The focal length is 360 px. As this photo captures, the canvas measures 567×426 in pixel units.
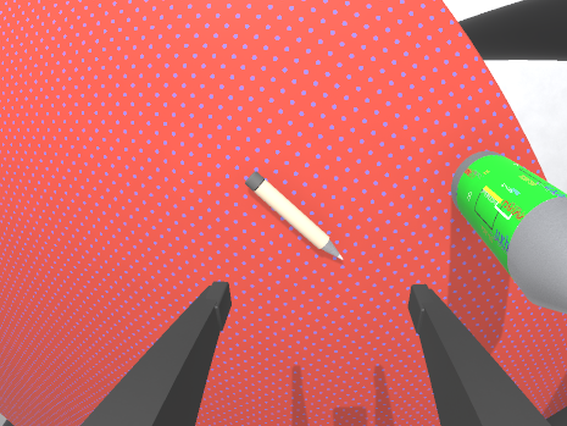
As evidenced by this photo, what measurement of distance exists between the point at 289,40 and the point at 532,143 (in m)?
0.974

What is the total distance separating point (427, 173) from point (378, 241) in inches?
2.85

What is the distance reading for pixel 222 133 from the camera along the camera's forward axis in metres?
0.284

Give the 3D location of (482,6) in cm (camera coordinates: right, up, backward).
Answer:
(52.8, 57.5, -75.6)

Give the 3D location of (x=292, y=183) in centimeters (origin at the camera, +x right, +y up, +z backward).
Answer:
(0.7, 2.4, -29.3)

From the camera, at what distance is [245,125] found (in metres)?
0.279

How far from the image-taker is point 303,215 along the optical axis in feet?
0.959

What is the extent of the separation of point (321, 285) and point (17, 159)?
35.7 centimetres

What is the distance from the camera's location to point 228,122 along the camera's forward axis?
0.917 feet

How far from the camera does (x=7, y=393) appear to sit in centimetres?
54.7

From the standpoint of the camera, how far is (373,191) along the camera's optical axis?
286 mm

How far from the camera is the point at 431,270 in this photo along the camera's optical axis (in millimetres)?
307

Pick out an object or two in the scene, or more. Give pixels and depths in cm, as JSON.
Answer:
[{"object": "marker", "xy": [290, 214], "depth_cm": 28.8}, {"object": "bottle", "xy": [549, 245], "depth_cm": 14.0}]

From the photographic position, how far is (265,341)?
1.191 ft

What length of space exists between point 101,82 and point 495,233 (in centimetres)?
33.2
